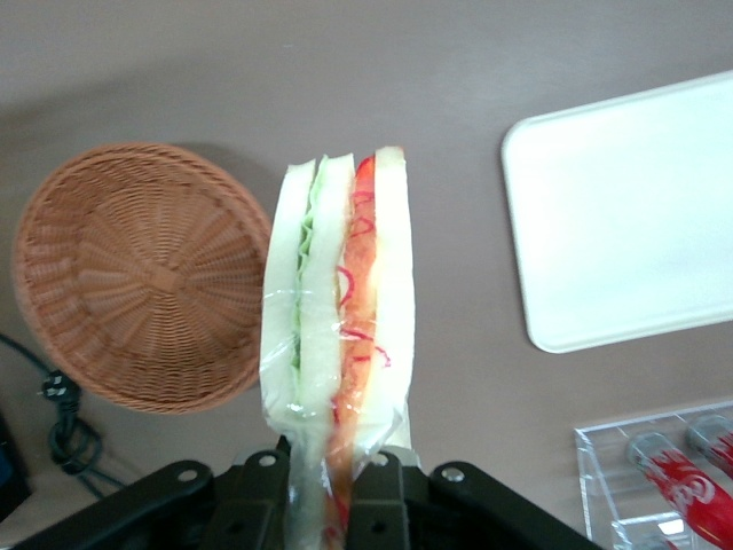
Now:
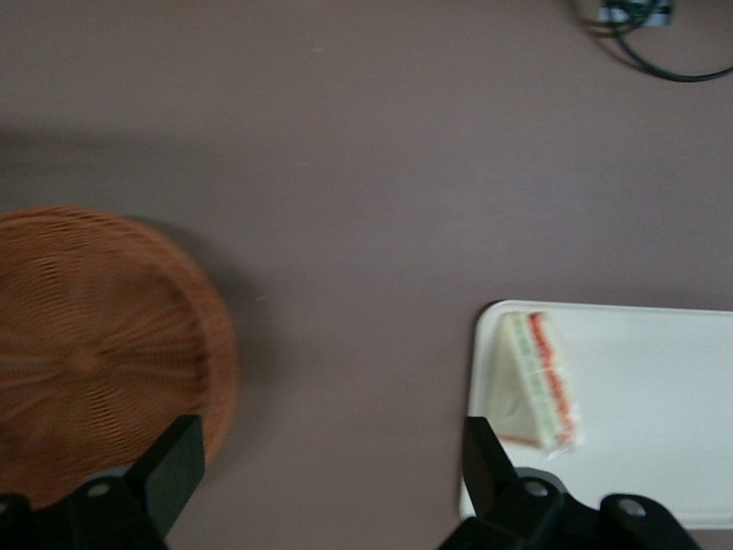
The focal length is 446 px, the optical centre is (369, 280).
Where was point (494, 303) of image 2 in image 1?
[512, 125]
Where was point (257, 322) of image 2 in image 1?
hidden
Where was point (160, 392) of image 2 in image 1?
[232, 290]
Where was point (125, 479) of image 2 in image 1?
on the gripper
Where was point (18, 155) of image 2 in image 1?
[53, 120]
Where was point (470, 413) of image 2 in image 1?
[515, 242]
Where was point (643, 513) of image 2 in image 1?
on the gripper
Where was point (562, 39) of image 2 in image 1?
out of view
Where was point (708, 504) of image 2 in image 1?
out of view
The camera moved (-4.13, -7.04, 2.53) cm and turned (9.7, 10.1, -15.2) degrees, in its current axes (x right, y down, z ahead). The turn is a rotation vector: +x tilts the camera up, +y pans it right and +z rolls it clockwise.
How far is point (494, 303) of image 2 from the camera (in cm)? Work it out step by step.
Match in image 1: (512, 125)
Lens distortion: small
With the camera's turn undone = (512, 125) rotated by (-9.7, -10.1, 15.2) degrees = (449, 239)
Parallax in y = 239 − 303 = -64 px
Pixels from centre = 239 − 280 = -41 px
Depth = (focal length × move down − pixels from centre × move ahead) / parallax = (446 × (-7.04) − (-41) × 2.53) / (-64) = (-3139.84 − (-103.73)) / (-64) = -3036.11 / (-64) = 47.4 cm
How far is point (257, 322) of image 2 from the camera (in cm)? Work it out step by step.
Match in image 1: hidden, so can't triangulate
Estimated depth ≈ 45.5 cm
